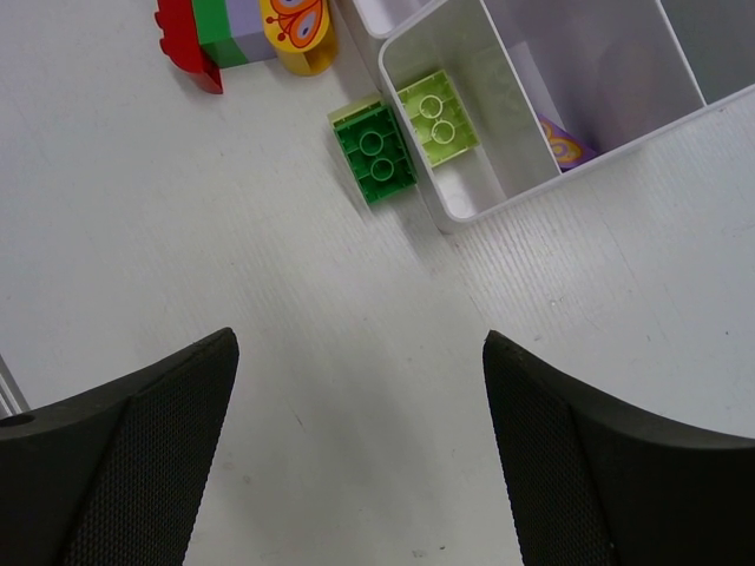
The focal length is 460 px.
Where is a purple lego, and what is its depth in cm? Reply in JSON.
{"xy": [253, 44], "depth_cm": 27.3}
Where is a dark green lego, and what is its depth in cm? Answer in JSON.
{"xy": [371, 138], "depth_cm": 25.2}
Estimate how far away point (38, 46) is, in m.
0.300
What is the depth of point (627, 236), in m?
0.284
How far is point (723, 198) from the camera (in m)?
0.280
